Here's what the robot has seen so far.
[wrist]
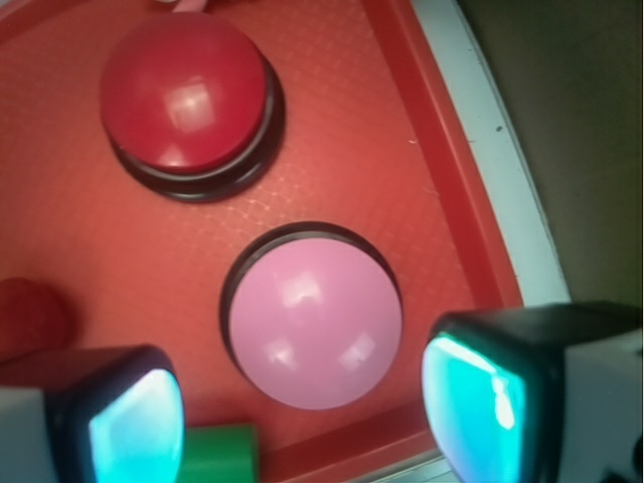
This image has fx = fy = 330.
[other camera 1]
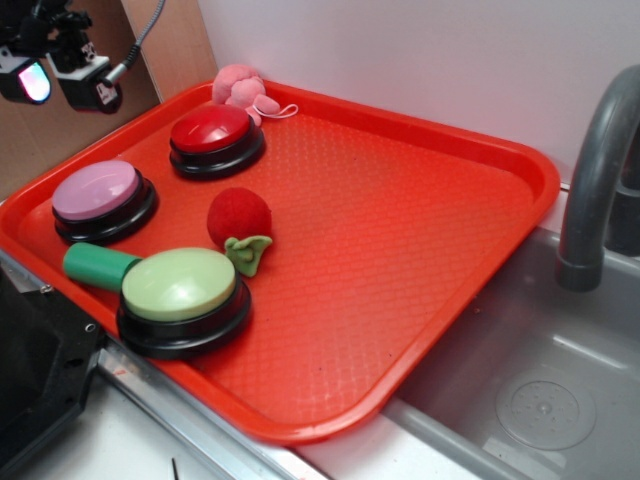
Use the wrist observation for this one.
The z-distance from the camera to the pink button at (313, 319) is 13.3 centimetres.
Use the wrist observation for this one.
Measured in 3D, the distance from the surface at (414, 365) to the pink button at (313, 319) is 7.5 centimetres.
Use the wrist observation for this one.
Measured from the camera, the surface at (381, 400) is 17.1 centimetres away.
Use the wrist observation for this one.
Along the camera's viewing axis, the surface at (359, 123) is 17.5 centimetres out.
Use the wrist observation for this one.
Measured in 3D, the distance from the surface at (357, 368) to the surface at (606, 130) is 14.9 centimetres.
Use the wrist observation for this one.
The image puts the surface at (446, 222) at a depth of 17.5 centimetres.
